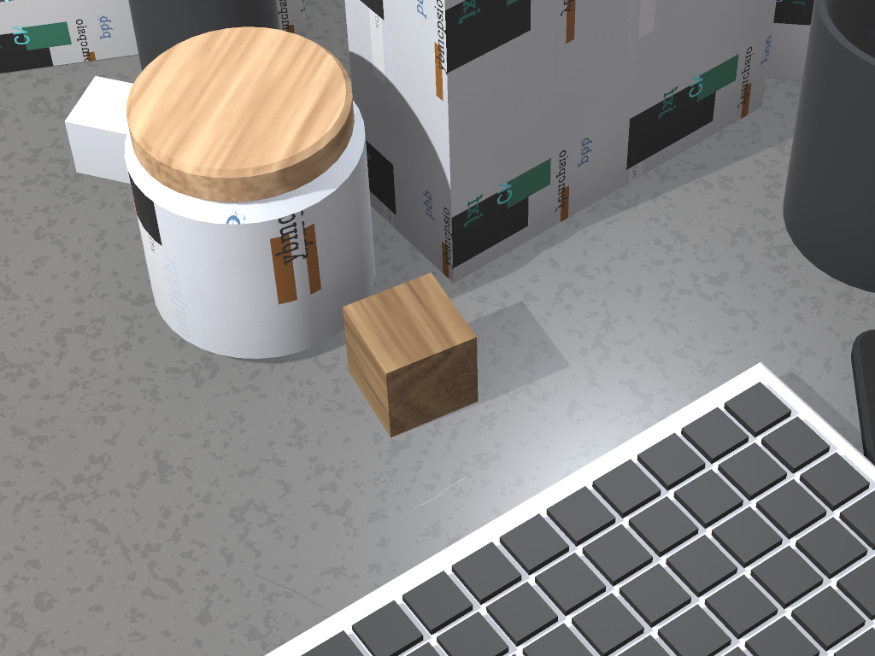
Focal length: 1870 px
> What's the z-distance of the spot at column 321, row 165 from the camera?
62.3 centimeters
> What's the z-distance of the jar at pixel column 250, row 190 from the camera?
61.4 centimeters
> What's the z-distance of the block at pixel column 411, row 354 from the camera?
63.3 centimeters
